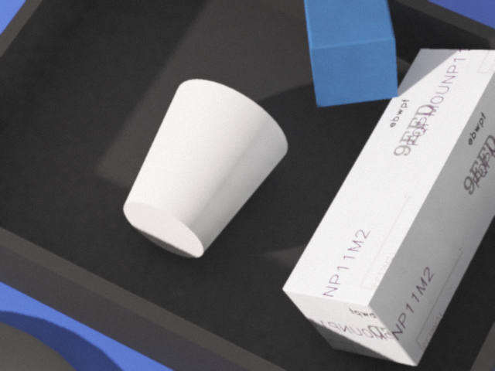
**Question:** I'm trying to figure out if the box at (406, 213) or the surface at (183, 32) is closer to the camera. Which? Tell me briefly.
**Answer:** Closer: the box at (406, 213)

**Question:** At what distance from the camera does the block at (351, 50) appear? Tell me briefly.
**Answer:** It's roughly 0.926 metres from the lens.

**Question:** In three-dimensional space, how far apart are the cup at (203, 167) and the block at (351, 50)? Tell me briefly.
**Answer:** About 0.125 metres apart.

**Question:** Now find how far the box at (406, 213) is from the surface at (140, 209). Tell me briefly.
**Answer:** roughly 0.176 metres

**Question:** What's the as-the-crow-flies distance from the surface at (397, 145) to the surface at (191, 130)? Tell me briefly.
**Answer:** About 0.137 metres apart.

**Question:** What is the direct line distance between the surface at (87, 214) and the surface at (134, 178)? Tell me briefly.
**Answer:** Straight line: 0.043 metres.

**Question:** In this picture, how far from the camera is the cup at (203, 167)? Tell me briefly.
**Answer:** It's 0.916 metres away.

